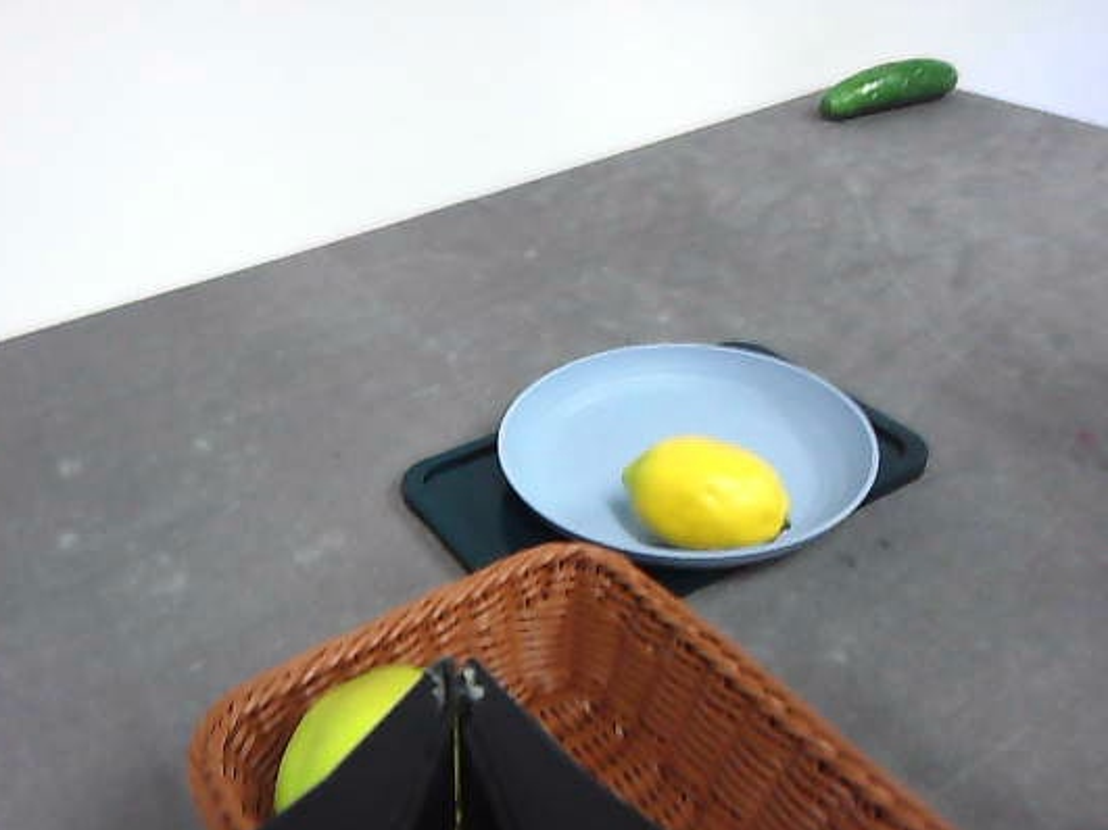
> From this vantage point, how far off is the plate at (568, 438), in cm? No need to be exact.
About 57 centimetres.
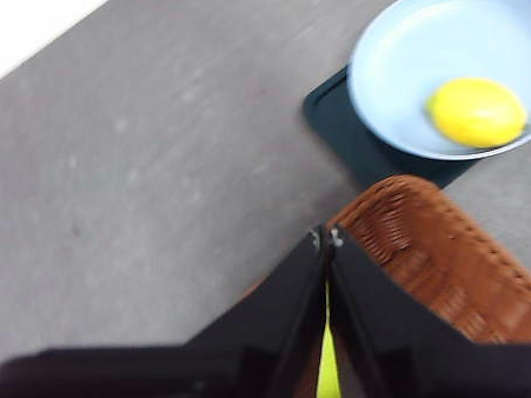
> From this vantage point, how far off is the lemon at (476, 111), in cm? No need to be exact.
About 43 centimetres.
